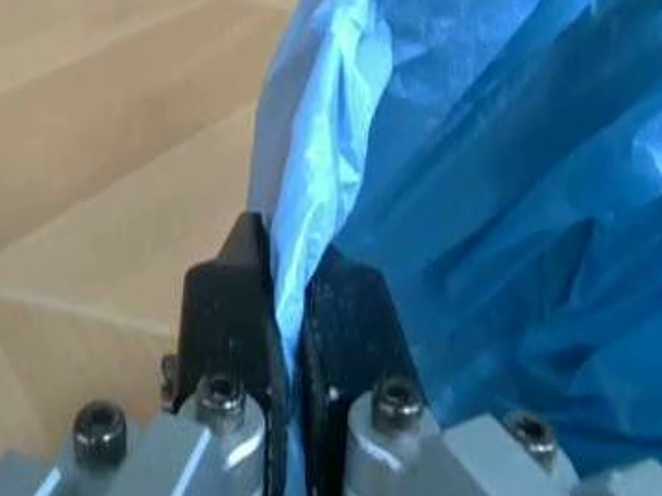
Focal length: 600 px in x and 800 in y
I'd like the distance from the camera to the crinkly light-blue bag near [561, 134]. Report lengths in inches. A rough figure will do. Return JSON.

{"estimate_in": 8}

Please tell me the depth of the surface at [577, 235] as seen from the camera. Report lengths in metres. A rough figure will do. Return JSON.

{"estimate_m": 0.22}

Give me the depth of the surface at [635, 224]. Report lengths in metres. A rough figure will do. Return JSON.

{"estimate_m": 0.22}

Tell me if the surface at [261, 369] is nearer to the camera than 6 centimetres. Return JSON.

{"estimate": false}

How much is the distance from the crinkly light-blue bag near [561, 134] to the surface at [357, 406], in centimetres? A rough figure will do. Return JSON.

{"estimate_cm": 14}

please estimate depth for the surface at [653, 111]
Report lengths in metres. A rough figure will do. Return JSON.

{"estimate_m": 0.21}

